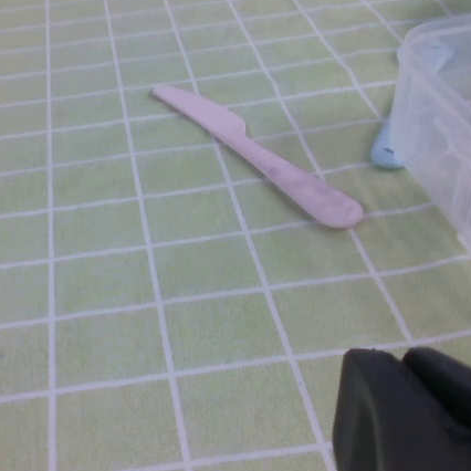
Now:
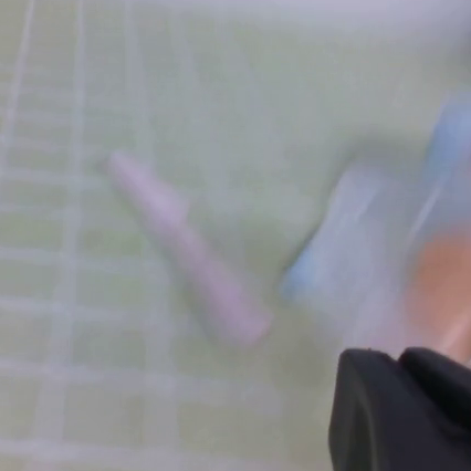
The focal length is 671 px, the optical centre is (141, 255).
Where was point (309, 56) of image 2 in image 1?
out of view
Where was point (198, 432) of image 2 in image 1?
[314, 332]
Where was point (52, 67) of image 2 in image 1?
[78, 15]
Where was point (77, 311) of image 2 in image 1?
[165, 244]
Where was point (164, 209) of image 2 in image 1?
[225, 125]
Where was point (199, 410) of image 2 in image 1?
[310, 311]
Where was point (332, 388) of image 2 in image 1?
[442, 259]
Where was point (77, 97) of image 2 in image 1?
[110, 38]
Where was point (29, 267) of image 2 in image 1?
[107, 214]
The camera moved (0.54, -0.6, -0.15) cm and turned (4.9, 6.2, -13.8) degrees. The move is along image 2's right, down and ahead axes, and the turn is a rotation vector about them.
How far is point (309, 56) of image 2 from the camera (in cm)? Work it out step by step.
Match in image 1: out of view, so can't triangulate
Estimated depth: about 70.8 cm
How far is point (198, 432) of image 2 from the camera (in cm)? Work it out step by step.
Match in image 1: (314, 332)
Lens distortion: small
With the camera's turn undone = (314, 332) rotated by (-4.9, -6.2, 13.8) degrees = (211, 419)
Disparity in x = 211 - 198 = 13 px
Pixels from centre = 211 - 141 = 70 px
Depth = (focal length * move right - pixels from centre * move ahead) / disparity = (671 * 0.54 - 70 * (-0.15)) / 13 = (362.34 - (-10.5)) / 13 = 372.84 / 13 = 28.7 cm
